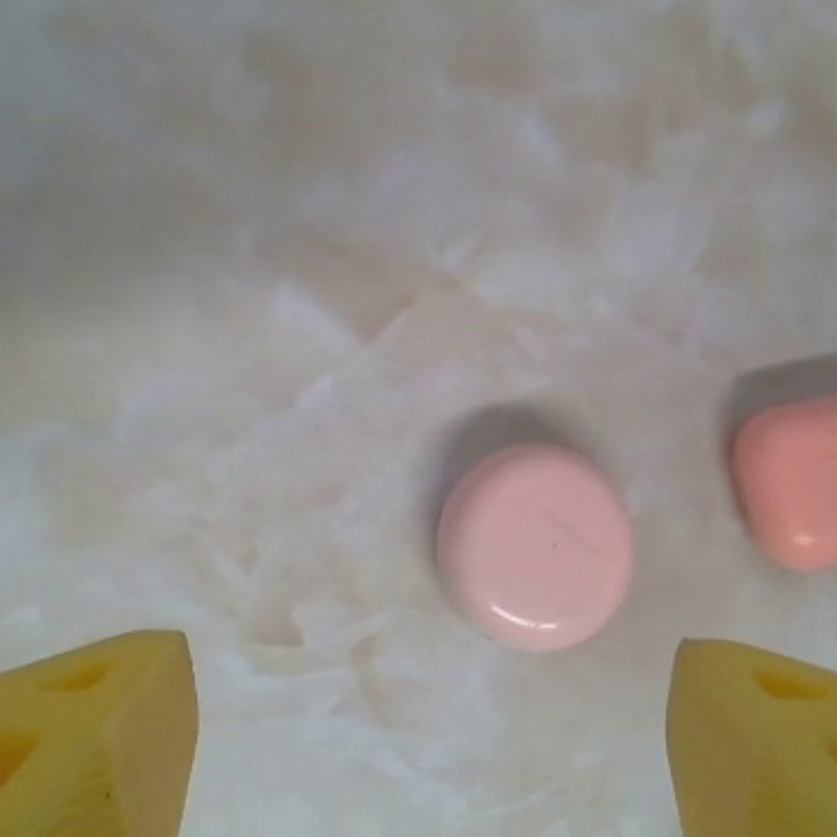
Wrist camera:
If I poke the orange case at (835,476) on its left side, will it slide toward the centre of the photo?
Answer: no
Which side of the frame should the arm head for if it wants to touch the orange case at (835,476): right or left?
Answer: right
